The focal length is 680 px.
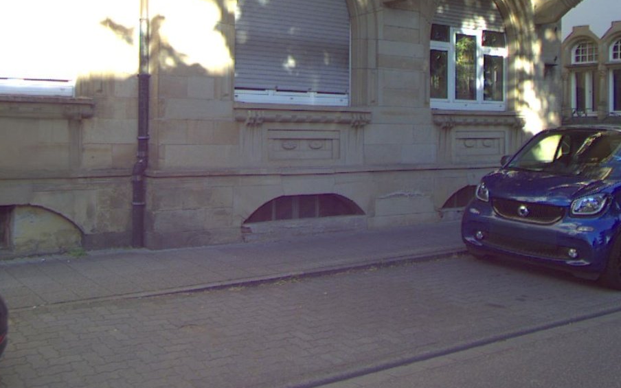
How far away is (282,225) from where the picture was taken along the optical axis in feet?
28.8

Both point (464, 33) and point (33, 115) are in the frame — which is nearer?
point (33, 115)

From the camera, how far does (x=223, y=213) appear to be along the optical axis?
8.18m

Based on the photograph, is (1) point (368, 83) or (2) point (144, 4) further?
(1) point (368, 83)

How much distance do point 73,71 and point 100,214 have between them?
1.60 metres

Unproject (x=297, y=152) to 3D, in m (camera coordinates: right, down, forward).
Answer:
(-0.19, -0.52, 8.98)

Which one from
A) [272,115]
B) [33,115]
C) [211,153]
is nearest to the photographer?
[33,115]

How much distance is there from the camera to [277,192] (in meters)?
8.93

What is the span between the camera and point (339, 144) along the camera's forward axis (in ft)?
31.1

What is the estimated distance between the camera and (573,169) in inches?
299

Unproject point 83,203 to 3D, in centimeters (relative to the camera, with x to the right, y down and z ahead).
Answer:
(-253, 13, 731)

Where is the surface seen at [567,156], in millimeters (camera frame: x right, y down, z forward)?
(3208, -499, 9361)

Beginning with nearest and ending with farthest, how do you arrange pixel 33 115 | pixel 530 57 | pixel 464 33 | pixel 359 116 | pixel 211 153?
pixel 33 115
pixel 211 153
pixel 359 116
pixel 530 57
pixel 464 33

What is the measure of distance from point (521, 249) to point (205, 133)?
11.9 ft

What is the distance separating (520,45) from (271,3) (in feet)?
16.9

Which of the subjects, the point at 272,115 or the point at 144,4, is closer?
the point at 144,4

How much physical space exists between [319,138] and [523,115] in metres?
4.53

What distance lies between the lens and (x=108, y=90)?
293 inches

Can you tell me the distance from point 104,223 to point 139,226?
399mm

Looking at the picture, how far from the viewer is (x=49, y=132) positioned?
7.04 metres

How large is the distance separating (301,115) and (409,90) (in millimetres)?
2069

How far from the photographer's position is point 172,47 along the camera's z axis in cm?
760

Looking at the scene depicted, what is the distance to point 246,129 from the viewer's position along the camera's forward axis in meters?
8.35
